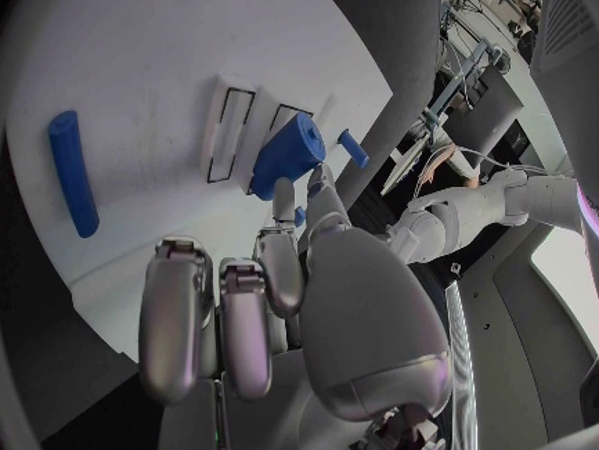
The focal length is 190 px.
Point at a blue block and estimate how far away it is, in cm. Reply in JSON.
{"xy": [284, 157], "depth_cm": 12.0}
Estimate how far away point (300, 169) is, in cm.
12.6
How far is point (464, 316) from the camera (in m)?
1.902
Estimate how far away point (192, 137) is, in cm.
9.4
